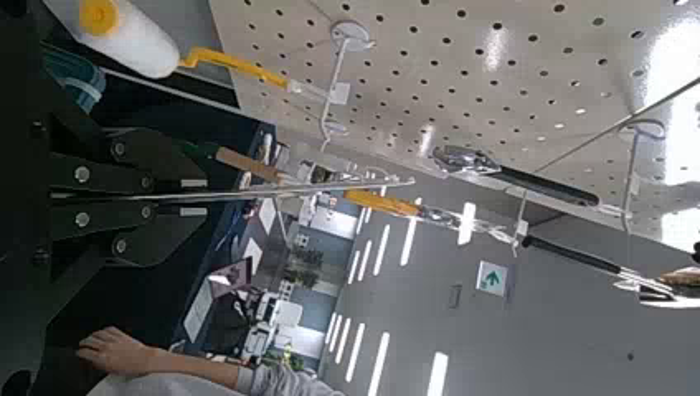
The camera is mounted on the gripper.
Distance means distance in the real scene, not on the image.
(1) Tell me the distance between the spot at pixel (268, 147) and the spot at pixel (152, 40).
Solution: 158.2 centimetres
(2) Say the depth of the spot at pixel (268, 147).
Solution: 183.0 centimetres
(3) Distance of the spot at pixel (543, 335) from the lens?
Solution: 215.1 centimetres
